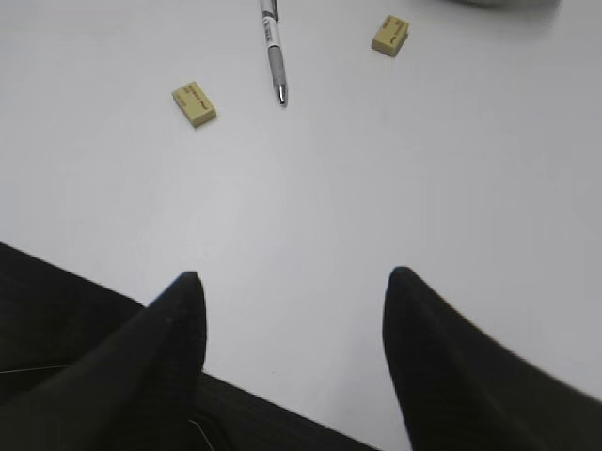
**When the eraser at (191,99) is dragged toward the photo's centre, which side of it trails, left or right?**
Left.

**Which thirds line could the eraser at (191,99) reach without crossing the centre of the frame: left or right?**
Left.

